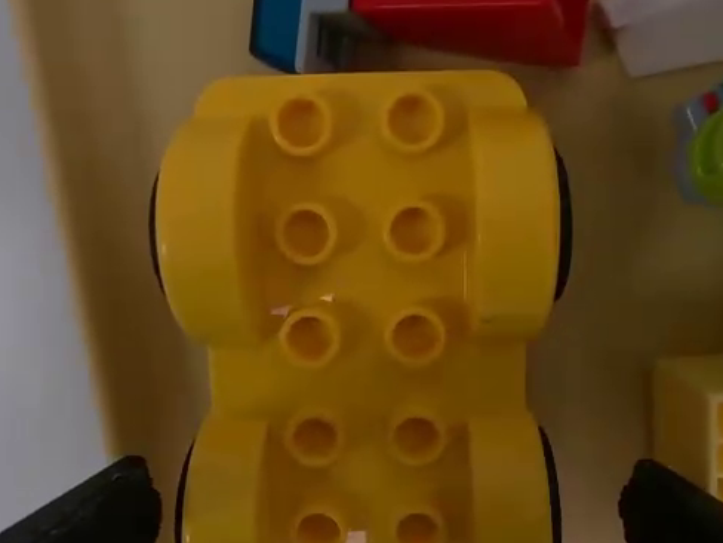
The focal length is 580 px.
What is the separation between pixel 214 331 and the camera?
85 mm

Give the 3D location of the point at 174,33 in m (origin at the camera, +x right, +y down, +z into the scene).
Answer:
(-0.035, -0.044, 0.109)

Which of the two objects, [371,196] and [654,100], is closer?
[371,196]

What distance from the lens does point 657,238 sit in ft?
0.354

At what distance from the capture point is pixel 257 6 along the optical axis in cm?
9.4

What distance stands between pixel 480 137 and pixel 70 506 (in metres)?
0.072

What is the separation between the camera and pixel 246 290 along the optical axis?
3.23 inches

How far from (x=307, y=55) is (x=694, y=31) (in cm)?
5.8

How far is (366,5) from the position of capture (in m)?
0.085

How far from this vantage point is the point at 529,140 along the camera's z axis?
78mm

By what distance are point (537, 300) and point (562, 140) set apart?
4.3 cm

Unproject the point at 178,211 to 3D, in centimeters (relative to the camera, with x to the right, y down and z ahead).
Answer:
(-2.5, -0.8, 7.9)

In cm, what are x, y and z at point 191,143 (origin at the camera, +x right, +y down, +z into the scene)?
(-2.4, -1.8, 8.2)

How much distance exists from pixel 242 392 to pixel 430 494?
0.033 metres

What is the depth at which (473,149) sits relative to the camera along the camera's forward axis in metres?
0.079

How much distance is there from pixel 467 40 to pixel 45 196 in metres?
0.086

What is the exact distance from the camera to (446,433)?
0.086m

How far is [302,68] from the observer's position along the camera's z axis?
0.298ft

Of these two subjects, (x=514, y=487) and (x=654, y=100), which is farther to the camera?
(x=654, y=100)

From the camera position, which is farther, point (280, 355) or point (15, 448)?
point (15, 448)
